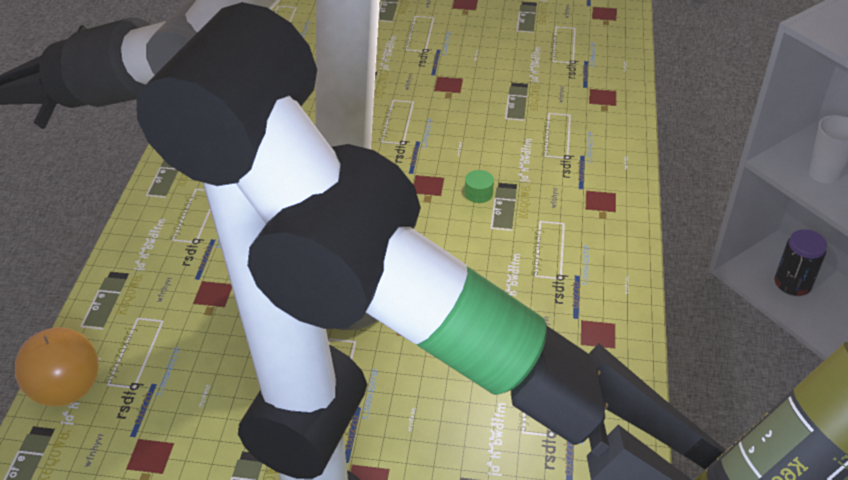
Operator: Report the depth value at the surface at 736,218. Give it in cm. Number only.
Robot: 205.8
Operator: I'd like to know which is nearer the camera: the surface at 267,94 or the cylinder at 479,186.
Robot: surface at 267,94
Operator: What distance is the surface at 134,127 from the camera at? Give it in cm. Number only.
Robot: 251.3
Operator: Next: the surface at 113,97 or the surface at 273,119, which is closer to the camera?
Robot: surface at 273,119
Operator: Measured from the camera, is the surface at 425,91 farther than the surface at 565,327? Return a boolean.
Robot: true
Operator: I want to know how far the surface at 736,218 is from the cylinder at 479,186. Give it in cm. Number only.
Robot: 107.7
